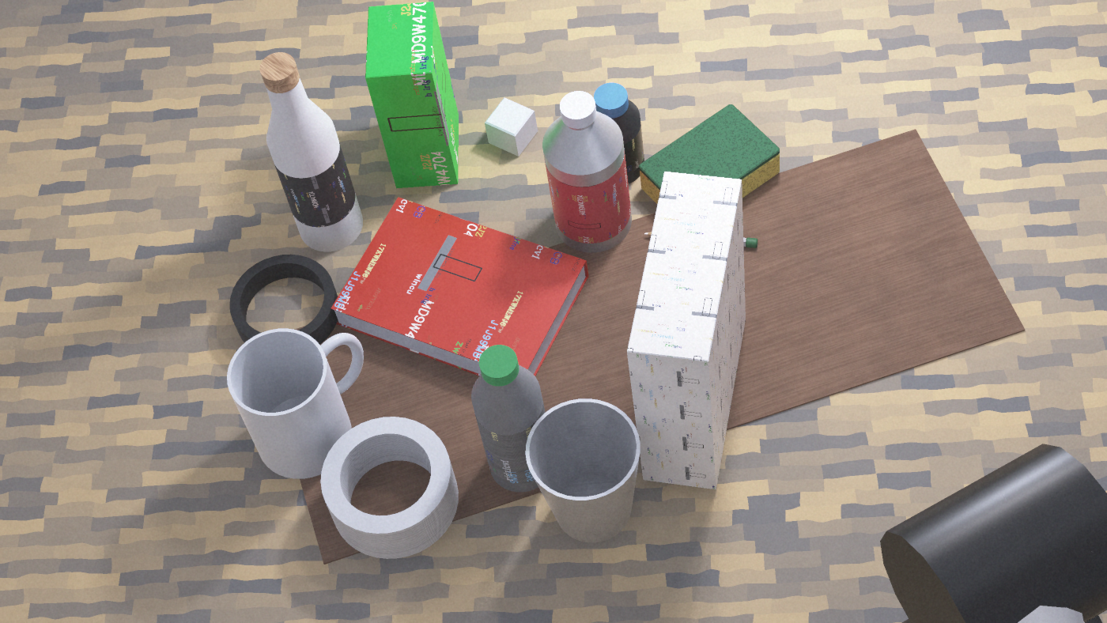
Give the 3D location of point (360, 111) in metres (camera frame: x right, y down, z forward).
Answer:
(-0.185, -0.192, 1.891)

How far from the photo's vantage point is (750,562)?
1.601 meters

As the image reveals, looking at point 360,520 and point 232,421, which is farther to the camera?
point 232,421

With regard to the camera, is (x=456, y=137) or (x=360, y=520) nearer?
(x=360, y=520)

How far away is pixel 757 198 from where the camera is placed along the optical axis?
1.789 metres

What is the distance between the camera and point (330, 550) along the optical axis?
1641 mm

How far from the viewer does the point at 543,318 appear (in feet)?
5.615

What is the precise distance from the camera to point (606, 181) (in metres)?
1.692

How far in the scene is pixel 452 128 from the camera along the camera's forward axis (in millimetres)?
1819

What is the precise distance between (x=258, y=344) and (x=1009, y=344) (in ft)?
2.092

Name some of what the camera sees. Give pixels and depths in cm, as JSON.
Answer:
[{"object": "box", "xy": [413, 94], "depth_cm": 171.9}]

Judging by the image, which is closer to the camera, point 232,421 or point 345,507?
point 345,507

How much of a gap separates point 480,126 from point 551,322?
0.254 metres

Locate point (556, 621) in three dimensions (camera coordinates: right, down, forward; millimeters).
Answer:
(2, 250, 1590)

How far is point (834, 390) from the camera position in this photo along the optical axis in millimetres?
1676

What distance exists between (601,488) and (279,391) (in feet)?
0.965

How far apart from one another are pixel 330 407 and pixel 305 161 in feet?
0.718

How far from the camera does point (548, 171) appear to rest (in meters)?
1.703
